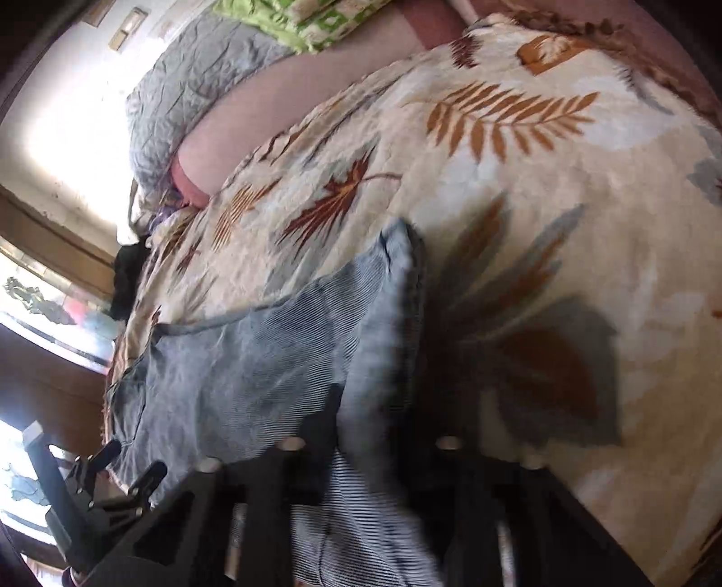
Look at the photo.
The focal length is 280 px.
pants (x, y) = <253, 361>
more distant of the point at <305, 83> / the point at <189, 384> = point at <305, 83>
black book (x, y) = Not visible
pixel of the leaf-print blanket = <563, 190>
